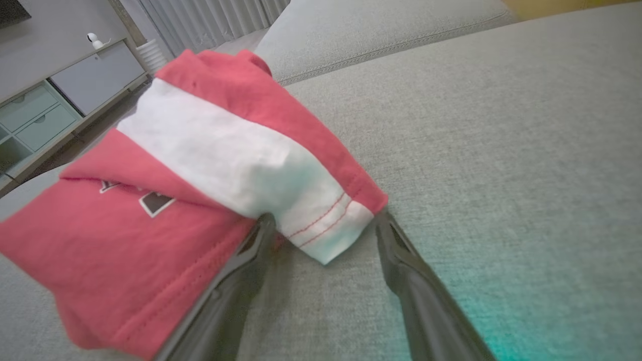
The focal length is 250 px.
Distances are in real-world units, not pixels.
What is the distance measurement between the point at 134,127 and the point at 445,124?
0.17m

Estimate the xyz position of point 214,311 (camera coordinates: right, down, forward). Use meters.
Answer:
(-0.028, 0.035, 0.063)

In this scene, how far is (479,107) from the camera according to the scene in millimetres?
150

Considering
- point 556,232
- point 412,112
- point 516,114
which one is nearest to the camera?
point 556,232

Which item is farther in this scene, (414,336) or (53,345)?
(53,345)

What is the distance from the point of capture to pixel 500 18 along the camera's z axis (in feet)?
1.33

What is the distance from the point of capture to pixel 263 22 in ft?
10.52

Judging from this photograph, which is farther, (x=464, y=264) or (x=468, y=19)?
(x=468, y=19)

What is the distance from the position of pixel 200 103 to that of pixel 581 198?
16.6 cm

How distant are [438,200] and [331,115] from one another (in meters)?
0.11

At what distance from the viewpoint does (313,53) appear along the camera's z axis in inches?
18.53

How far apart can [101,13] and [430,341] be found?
371.8 cm

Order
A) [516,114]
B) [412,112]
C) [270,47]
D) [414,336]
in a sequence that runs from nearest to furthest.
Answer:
[414,336]
[516,114]
[412,112]
[270,47]

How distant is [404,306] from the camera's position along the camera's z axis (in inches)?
2.84

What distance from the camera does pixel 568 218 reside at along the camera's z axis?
8.9 cm

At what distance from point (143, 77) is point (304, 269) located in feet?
10.38

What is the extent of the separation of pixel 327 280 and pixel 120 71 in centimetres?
299.4

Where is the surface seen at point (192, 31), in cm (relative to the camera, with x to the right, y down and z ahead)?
(-164.0, -189.6, 327.6)

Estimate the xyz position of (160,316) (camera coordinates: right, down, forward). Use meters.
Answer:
(-0.054, 0.046, 0.079)

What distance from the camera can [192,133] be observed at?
0.11 meters

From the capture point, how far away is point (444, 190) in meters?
0.11

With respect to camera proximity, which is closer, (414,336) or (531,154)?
(414,336)

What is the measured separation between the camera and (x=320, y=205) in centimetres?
10.0
